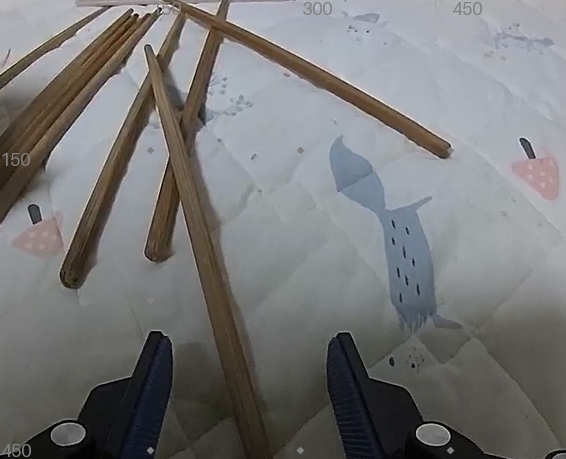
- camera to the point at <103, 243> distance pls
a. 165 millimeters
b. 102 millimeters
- a
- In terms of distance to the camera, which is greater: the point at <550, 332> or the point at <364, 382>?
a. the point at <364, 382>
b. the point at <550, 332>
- b
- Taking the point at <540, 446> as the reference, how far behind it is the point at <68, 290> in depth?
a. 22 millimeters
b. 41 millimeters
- b
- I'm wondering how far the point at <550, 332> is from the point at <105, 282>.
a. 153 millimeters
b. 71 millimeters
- a
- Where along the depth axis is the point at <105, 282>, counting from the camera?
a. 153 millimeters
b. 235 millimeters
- a
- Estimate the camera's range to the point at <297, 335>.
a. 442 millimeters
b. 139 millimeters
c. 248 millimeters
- b
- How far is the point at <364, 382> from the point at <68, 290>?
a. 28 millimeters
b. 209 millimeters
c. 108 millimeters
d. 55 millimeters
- c
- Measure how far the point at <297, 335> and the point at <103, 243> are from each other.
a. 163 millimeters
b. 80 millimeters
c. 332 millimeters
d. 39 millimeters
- b
